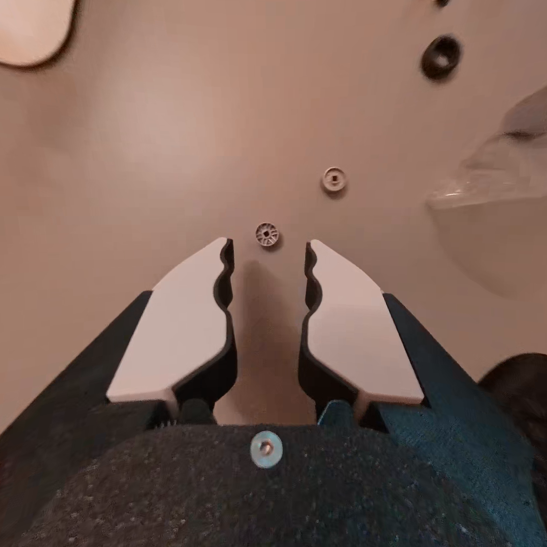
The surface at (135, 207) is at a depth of 6.6 in.
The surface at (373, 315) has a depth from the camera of 3.3 in.
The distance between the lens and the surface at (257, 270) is 6.9 in.
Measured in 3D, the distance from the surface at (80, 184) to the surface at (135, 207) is 1.4 in.
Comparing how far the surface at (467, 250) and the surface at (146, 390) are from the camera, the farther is the surface at (467, 250).
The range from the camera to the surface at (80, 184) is 6.5 in.
